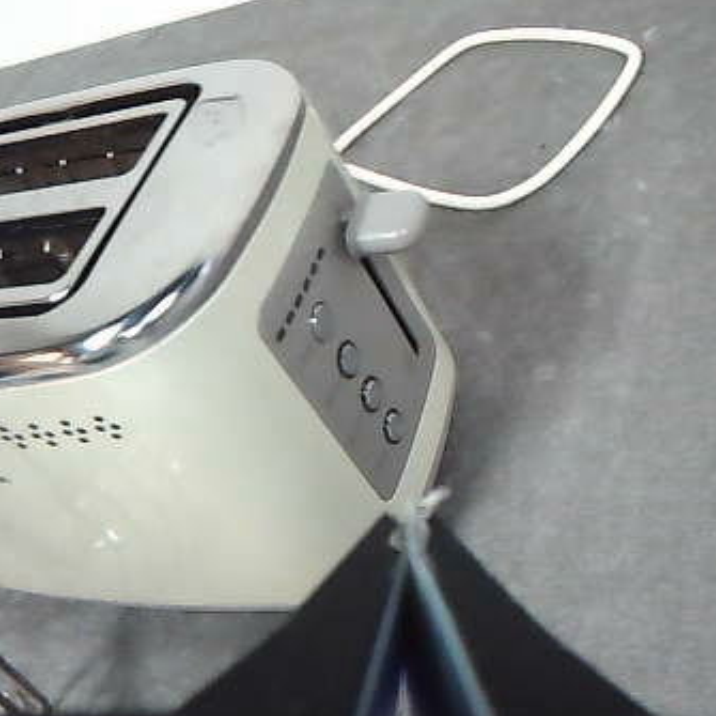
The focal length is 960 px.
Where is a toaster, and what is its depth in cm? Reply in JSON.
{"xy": [105, 332], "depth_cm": 28.1}
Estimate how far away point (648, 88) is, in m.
0.562
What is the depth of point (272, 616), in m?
0.420
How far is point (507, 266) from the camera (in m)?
0.509
